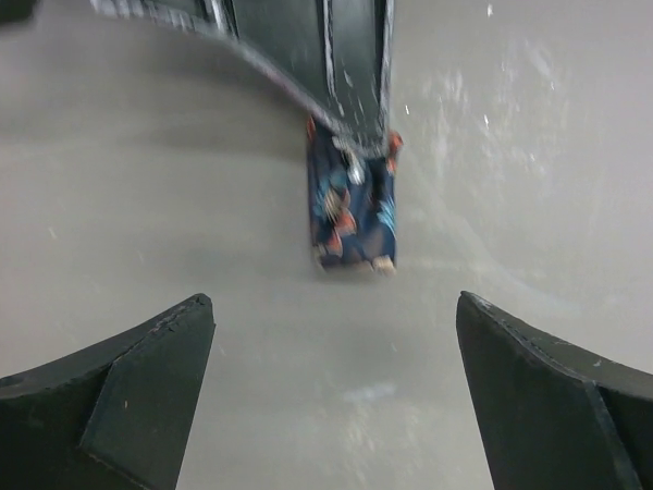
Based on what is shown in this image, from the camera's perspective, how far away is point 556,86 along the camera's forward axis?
0.698 feet

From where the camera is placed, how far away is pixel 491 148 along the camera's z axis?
21.4cm

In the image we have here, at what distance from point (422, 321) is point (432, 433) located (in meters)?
0.06

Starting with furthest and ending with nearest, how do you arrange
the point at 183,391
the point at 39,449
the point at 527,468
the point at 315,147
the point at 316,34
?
the point at 315,147, the point at 316,34, the point at 183,391, the point at 527,468, the point at 39,449

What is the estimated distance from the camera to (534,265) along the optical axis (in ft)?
0.70

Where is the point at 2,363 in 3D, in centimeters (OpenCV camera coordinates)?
(-17.2, 6.3, 22.3)

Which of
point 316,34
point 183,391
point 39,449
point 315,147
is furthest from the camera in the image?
point 315,147

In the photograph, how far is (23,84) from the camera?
223mm

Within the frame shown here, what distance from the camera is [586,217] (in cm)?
21.3

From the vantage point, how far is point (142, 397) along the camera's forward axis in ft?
0.32

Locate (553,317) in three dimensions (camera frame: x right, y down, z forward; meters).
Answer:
(0.116, 0.037, 0.214)

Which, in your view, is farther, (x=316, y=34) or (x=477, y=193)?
(x=477, y=193)

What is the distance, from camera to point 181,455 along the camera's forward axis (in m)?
0.12

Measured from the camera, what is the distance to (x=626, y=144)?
21.2 centimetres

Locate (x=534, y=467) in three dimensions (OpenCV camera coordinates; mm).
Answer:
(45, 48, 89)

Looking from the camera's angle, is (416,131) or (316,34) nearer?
(316,34)

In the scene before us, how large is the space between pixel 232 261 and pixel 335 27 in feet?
0.40

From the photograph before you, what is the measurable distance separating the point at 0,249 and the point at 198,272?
10.7 cm

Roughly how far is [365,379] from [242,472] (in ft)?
0.27

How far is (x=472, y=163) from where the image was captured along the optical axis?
21.5cm

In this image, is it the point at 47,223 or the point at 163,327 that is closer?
the point at 163,327

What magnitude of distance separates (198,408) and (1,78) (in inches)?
7.93

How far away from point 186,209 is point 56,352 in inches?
4.05
